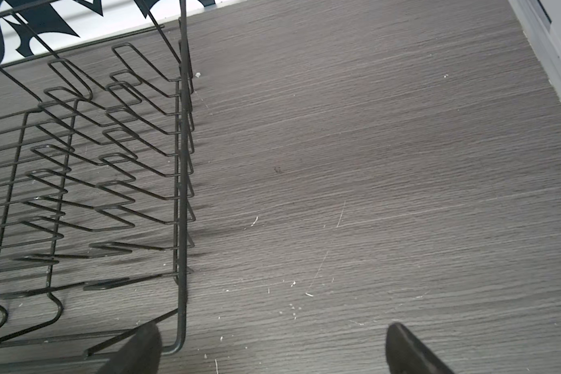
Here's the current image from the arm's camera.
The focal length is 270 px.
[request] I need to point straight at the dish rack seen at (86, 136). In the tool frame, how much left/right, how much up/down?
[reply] left by 27.0 cm, down by 2.9 cm
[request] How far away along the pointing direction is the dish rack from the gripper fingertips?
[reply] approx. 30.1 cm
